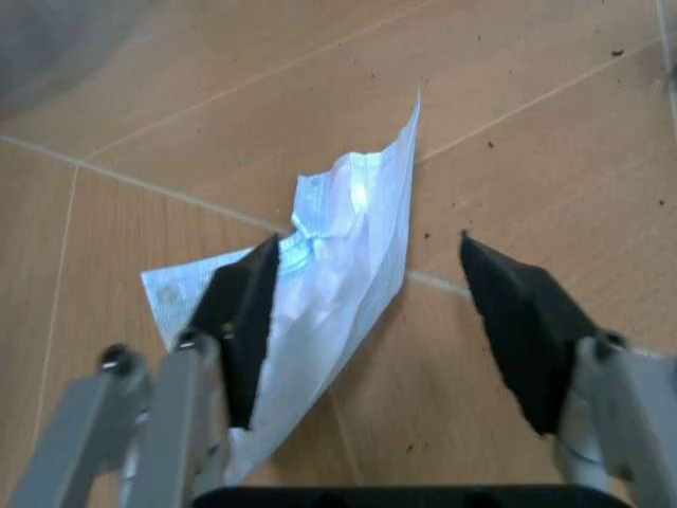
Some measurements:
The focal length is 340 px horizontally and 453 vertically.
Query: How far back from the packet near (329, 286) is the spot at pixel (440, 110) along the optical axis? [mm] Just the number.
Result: 62
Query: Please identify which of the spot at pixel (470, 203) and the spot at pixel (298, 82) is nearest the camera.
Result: spot at pixel (470, 203)
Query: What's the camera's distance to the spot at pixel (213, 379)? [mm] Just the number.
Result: 81
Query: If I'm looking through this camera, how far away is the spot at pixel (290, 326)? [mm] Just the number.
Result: 179
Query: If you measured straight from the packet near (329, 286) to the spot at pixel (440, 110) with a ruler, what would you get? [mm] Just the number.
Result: 137
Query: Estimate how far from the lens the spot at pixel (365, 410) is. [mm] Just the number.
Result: 158
